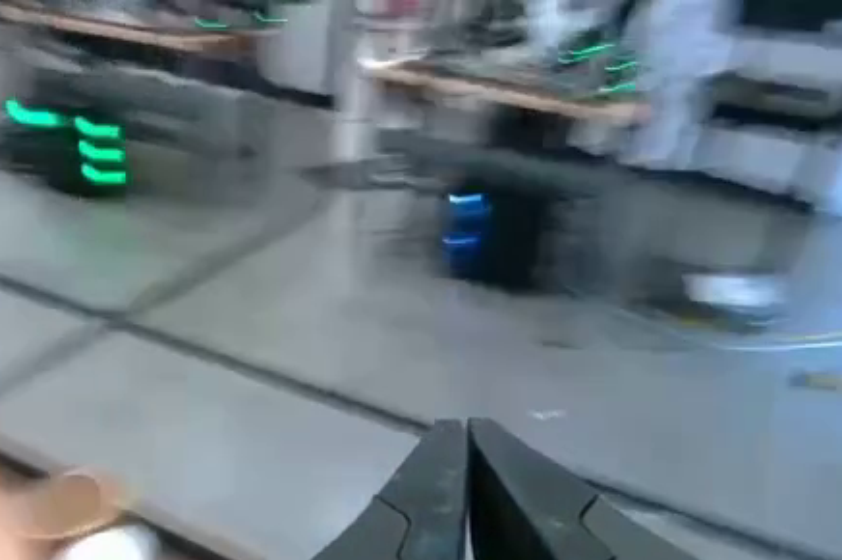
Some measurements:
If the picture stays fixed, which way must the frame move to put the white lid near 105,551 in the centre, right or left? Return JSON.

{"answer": "left"}

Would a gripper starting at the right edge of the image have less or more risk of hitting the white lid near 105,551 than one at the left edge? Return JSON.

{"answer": "less"}

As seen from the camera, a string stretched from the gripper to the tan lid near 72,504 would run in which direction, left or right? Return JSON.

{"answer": "left"}

